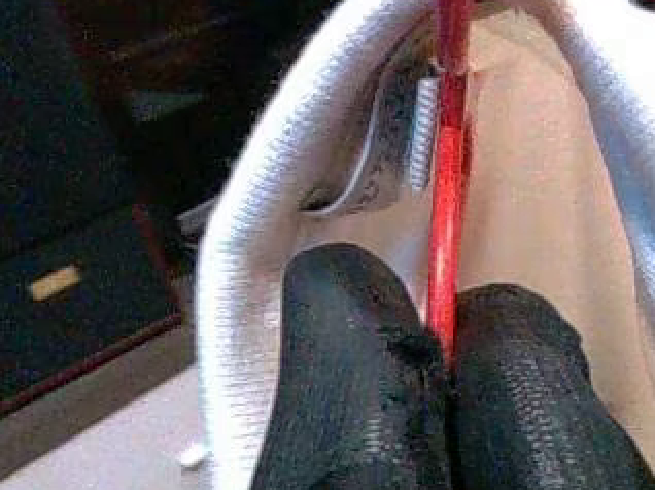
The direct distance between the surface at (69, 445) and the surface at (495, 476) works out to 0.88 metres.
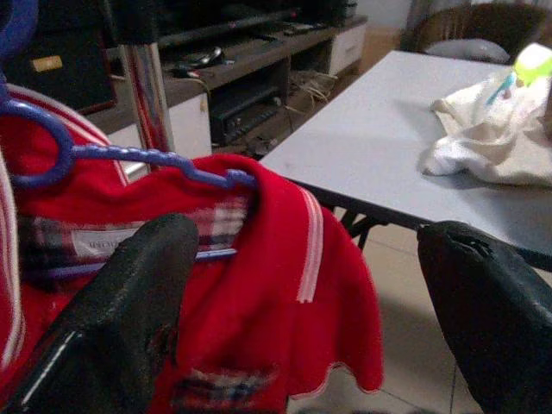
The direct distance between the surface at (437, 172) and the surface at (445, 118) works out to 0.18 metres.
